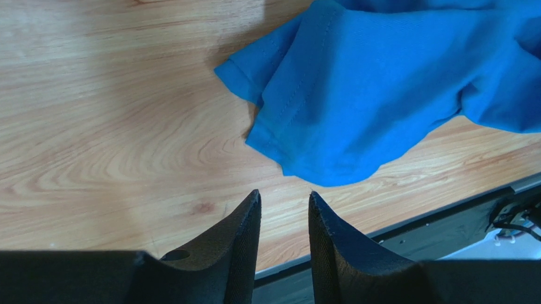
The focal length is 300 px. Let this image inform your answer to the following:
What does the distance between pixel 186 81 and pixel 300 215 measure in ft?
0.53

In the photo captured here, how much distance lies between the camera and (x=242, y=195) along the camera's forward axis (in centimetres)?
23.0

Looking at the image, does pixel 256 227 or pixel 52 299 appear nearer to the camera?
pixel 52 299

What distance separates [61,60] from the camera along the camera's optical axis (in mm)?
137

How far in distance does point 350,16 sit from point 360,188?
182 millimetres

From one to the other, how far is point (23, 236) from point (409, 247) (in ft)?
1.34

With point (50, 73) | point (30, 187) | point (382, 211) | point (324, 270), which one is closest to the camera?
point (324, 270)

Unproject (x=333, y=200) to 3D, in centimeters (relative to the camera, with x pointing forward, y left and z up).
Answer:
(27.5, -5.8, -4.5)

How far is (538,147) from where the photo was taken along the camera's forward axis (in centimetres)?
35.9

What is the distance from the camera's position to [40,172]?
0.17 m

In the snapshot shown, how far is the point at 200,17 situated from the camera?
14.5 centimetres

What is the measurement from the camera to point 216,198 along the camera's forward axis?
0.728ft

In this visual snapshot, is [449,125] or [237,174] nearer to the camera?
[237,174]

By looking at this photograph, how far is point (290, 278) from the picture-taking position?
1.106 ft

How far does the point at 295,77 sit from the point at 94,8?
92 mm

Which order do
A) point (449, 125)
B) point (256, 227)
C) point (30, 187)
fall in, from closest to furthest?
point (256, 227)
point (30, 187)
point (449, 125)

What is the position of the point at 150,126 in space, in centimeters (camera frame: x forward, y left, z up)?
(17.1, 6.6, 1.4)

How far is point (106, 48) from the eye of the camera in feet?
0.46

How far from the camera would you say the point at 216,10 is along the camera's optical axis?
146 millimetres

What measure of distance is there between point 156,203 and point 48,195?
5.9cm

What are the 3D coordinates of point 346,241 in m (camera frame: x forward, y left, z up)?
(0.085, -0.022, -0.025)

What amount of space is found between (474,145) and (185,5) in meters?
0.30

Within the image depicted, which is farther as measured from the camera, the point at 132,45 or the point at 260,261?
the point at 260,261
